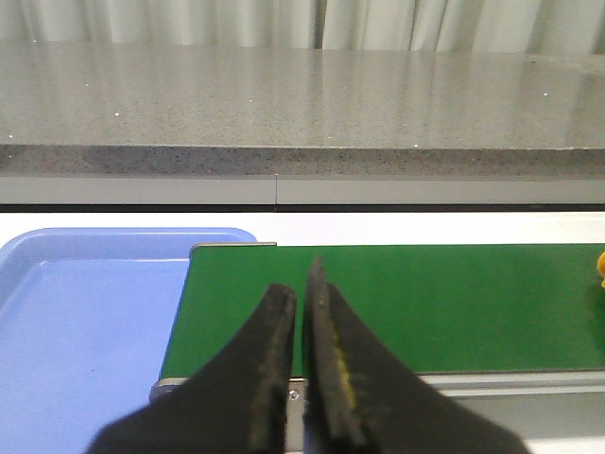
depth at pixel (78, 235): 0.50 metres
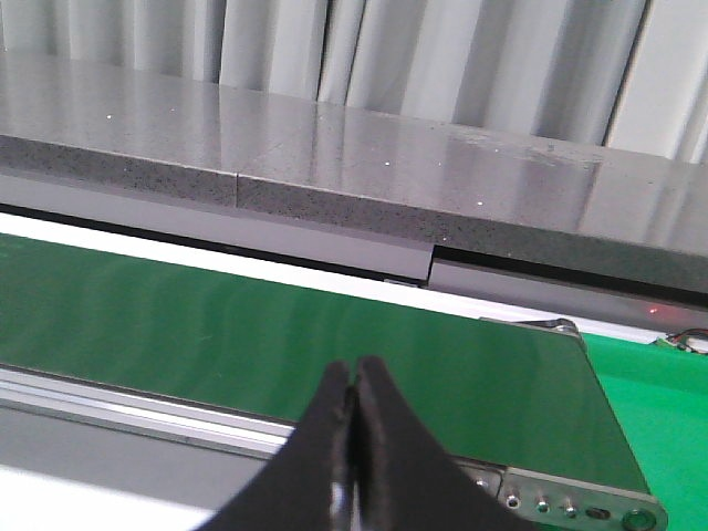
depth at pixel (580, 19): 1.03 metres
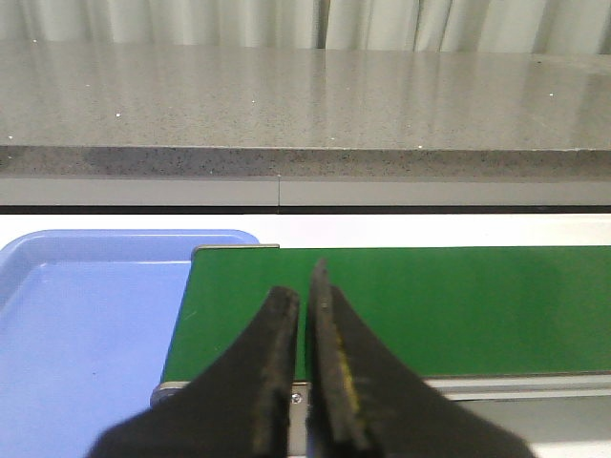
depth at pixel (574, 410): 0.34 metres
